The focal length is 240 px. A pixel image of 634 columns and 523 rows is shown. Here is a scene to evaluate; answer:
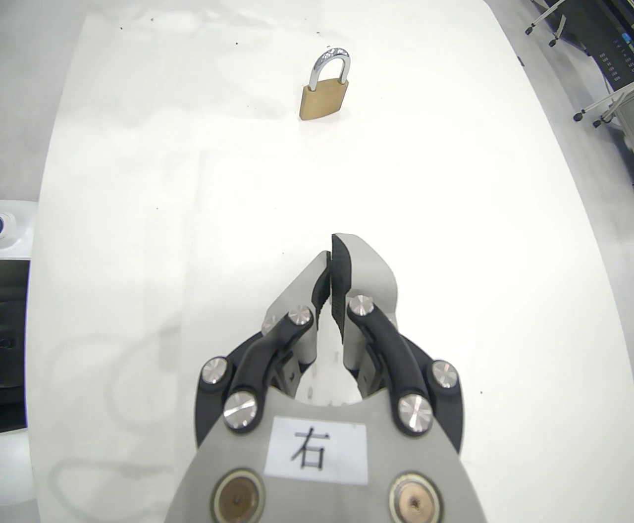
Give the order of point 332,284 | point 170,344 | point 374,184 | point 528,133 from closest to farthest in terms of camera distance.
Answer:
point 332,284, point 170,344, point 374,184, point 528,133

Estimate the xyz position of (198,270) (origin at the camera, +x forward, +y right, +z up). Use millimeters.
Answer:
(169, -88, -15)

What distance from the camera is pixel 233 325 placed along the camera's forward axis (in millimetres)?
164

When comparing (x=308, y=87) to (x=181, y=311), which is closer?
(x=181, y=311)

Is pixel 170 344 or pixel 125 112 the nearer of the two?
pixel 170 344

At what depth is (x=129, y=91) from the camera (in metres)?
0.197

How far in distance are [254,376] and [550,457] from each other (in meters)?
0.297

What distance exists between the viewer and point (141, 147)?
18.6 cm

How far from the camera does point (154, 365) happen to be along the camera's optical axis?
147 millimetres

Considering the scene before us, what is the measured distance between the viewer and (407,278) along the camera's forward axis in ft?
0.667

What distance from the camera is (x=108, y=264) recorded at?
0.518ft

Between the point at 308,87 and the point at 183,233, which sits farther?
the point at 308,87

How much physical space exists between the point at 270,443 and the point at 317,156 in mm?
212

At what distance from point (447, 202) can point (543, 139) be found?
22.4 centimetres

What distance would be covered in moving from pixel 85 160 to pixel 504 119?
0.462m

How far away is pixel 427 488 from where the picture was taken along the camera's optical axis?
4.5 centimetres

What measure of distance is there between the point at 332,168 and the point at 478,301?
0.595ft

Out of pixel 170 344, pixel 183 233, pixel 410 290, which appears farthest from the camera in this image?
pixel 410 290

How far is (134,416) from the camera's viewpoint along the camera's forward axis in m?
0.137

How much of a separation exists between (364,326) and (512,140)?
1.171 ft

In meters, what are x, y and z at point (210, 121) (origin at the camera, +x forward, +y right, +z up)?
(0.206, -0.097, 0.114)

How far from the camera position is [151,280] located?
161 mm

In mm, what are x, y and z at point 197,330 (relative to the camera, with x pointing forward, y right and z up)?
(158, -83, -56)
